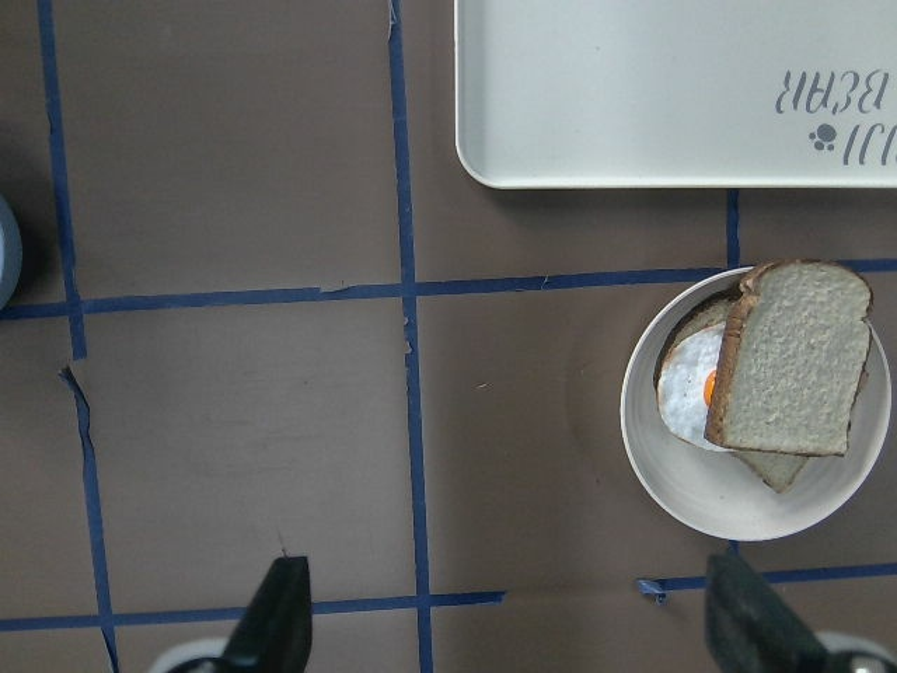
**Which way should the camera turn, left or right, for the plate at 711,491 to leave the frame before whatever is at the centre of the current view does?**
left

**On which side should I place a label so it stays clear of the fried egg at 687,382, right or left?**
left

**If you covered the right half of this photo with your hand, would most of the plate at 711,491 still be visible?**
no

